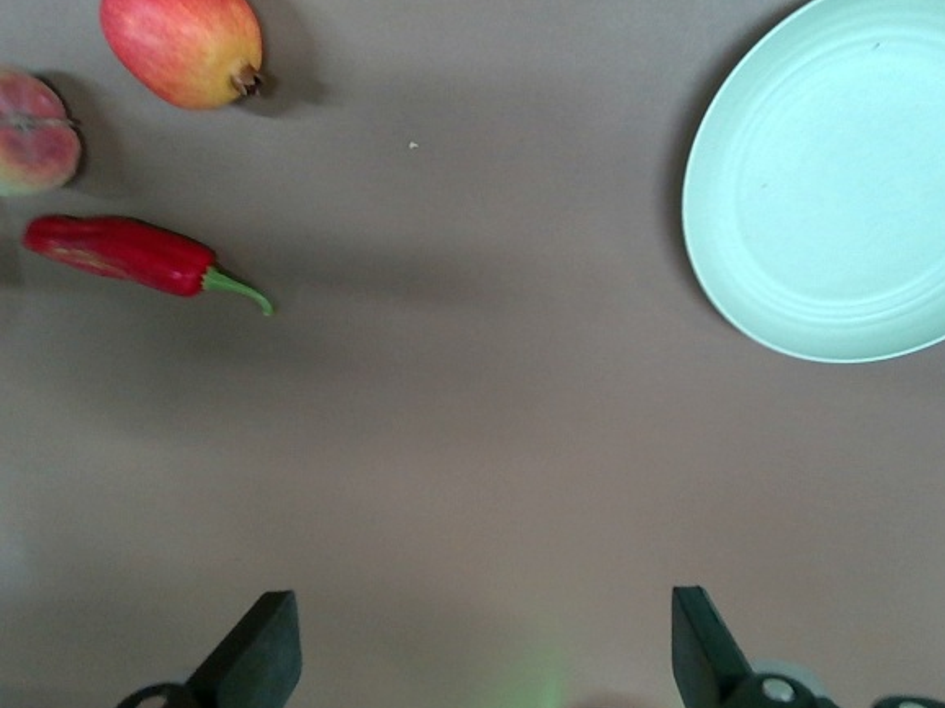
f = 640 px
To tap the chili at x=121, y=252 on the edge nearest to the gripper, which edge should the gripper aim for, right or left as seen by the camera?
right

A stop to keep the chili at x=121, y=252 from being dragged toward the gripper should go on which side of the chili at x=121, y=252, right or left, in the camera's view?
right

